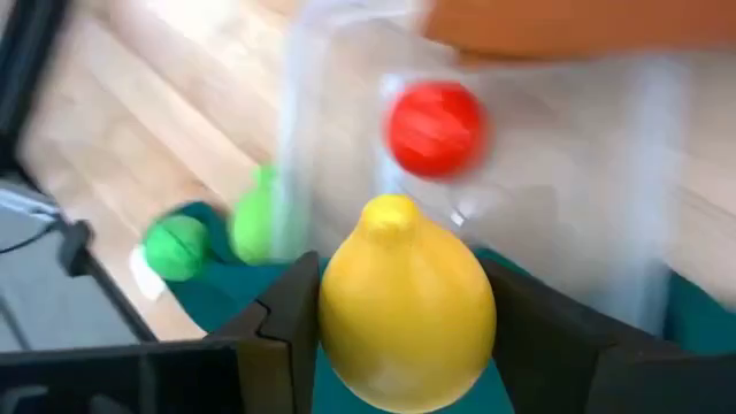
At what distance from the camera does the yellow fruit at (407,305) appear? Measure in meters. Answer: 0.08
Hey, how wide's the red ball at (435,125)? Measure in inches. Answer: 2
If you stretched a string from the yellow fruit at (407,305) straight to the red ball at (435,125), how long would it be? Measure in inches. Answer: 5
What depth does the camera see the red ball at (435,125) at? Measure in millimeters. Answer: 191
